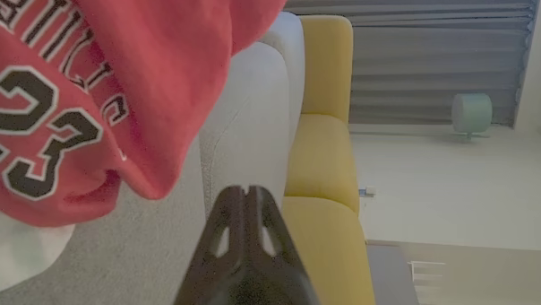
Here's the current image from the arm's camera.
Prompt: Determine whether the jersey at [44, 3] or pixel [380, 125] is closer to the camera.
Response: The jersey at [44, 3]

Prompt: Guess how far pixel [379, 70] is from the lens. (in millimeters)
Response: 3712 mm

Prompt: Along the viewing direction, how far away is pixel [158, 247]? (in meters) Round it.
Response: 0.29 m

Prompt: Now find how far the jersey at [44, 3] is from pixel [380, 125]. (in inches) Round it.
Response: 151 in

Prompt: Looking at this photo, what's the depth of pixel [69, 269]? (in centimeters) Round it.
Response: 18 cm

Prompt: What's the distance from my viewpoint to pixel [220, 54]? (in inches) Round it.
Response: 6 in

